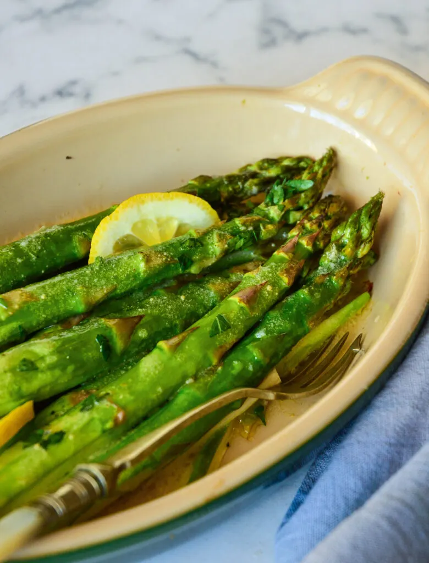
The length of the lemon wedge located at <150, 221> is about 5.0 cm.
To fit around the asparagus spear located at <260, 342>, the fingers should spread 1.4 cm.
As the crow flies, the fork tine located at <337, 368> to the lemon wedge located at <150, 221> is 9.9 cm.
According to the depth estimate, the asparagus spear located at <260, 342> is 31.2 cm from the camera.
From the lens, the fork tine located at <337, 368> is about 31.8 cm away.
